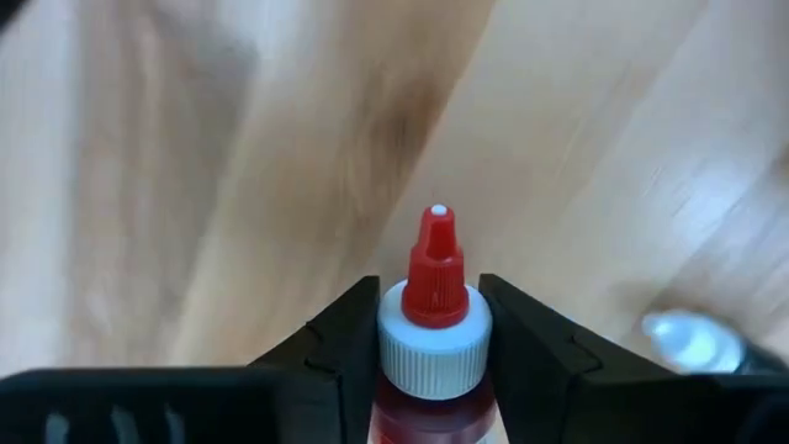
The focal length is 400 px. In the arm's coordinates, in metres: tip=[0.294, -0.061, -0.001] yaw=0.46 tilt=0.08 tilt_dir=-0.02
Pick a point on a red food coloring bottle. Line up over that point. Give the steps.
Red food coloring bottle: pixel (432, 370)
Going straight down, the gripper lands at: (433, 295)
Gap right in the picture ~ -0.005 m
Gap up in the picture ~ 0.000 m
Picture right, in the arm's axes = (cos(yaw), sin(yaw)) = (cos(0.46), sin(0.46)) = (0.896, 0.444)
Picture up, in the arm's axes = (-sin(yaw), cos(yaw)) = (-0.444, 0.896)
Move = gap right * picture right + gap up * picture up = -0.005 * (0.896, 0.444) + 0.000 * (-0.444, 0.896) = (-0.004, -0.002) m
Target = tip + move = (0.294, -0.061) + (-0.004, -0.002) = (0.290, -0.063) m
Length of the move = sqrt((-0.004)**2 + (-0.002)**2) = 0.004 m
Lined up before moving (within 0.02 m)? 0.004 < 0.02, so yes
